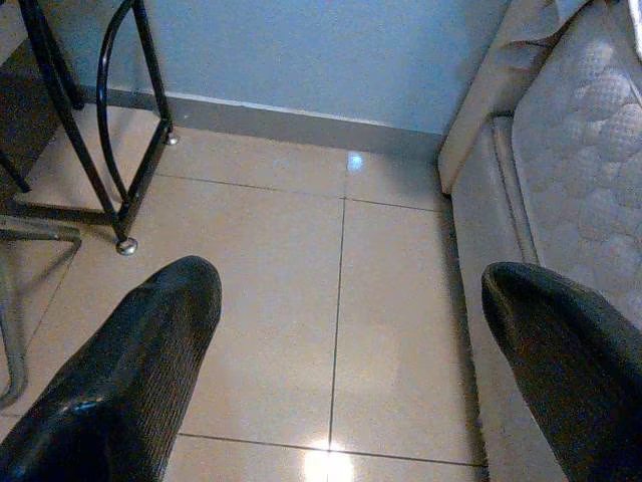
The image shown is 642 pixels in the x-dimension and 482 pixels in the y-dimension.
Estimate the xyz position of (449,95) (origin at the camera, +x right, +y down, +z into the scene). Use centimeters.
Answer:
(33.8, -36.5, 103.9)

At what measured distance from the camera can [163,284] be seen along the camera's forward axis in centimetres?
7.9

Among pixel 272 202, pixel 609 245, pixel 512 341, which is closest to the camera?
pixel 512 341

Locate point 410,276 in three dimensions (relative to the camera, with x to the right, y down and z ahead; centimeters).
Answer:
(19.9, 8.2, 87.8)

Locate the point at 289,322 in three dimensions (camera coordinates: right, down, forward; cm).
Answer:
(-5.8, 17.0, 82.7)

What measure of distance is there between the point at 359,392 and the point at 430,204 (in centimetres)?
50.7

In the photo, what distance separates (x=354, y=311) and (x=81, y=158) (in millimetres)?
590

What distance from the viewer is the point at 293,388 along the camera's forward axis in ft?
2.506

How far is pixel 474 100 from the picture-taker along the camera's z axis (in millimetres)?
853

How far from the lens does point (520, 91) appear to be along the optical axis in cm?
75.5

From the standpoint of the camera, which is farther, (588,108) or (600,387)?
(588,108)

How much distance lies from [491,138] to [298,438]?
26.37 inches

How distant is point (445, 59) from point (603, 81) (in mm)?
506

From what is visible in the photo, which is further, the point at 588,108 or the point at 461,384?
the point at 461,384

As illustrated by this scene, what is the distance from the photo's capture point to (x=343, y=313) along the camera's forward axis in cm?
83.8

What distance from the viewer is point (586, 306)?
2.78 inches

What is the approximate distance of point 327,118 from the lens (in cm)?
108.8

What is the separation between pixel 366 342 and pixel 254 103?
2.310ft

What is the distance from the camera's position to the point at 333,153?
1.123 metres

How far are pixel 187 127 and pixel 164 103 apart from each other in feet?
0.281

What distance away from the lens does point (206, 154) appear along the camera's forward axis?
1090mm

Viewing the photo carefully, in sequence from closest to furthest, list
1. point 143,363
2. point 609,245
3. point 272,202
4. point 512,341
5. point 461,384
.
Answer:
1. point 143,363
2. point 512,341
3. point 609,245
4. point 461,384
5. point 272,202

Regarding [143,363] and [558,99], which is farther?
[558,99]
